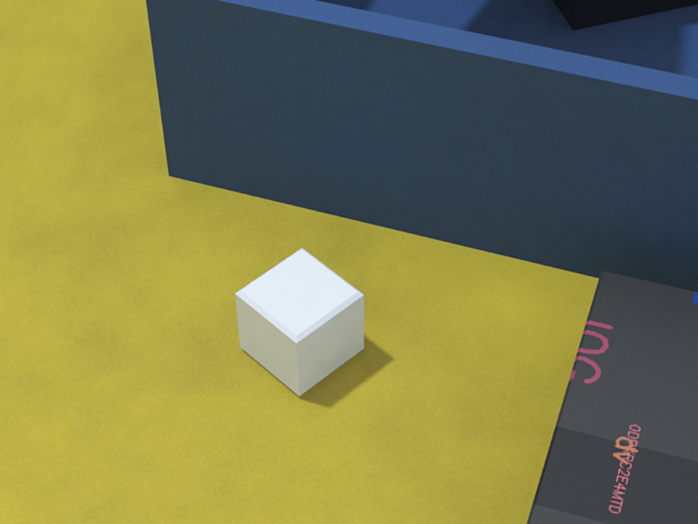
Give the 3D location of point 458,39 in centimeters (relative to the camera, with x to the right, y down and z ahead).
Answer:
(3.0, -6.1, 41.5)

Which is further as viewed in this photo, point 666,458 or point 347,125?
point 347,125

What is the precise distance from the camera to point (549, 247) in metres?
0.453

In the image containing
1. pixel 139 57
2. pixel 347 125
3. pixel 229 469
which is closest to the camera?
pixel 229 469

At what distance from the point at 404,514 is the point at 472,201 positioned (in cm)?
10.2

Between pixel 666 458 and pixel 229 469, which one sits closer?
pixel 666 458

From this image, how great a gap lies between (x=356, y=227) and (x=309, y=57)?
63mm

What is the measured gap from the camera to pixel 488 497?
401mm

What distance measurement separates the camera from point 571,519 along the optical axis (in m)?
0.361

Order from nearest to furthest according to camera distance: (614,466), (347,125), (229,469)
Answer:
(614,466) < (229,469) < (347,125)

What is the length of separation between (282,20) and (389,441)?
0.121m

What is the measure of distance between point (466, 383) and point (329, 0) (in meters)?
0.180

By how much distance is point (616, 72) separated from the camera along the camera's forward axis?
404 millimetres

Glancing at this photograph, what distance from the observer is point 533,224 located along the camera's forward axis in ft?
1.470

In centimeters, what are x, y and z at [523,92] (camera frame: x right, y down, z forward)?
(4.8, -4.6, 41.4)

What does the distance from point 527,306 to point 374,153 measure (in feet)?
0.211

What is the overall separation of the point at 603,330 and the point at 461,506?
0.060 m

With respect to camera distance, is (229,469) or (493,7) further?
(493,7)

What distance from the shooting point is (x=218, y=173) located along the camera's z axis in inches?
18.85

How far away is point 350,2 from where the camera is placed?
21.48 inches

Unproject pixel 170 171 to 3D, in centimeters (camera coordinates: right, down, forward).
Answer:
(-5.7, -2.9, 48.6)

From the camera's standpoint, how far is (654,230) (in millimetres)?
434

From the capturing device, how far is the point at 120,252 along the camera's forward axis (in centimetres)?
46.4
